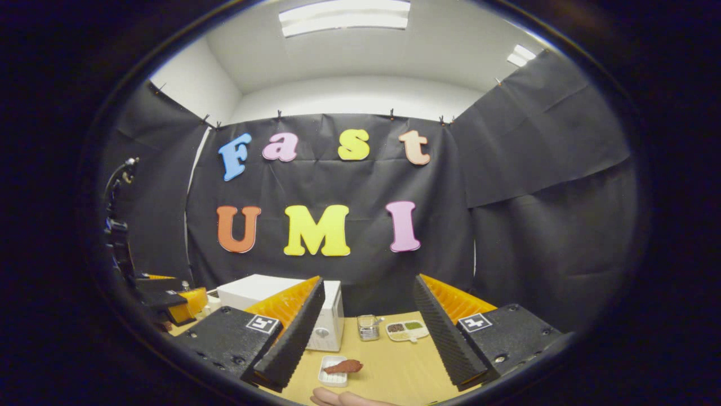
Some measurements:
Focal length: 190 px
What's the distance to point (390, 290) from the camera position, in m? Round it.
0.87 m
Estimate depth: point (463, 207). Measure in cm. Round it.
102 cm
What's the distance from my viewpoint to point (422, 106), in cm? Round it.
165 cm
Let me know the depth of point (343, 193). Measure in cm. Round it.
100 cm
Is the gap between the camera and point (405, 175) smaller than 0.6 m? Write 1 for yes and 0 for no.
0
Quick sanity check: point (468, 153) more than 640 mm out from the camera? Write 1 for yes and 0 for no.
1
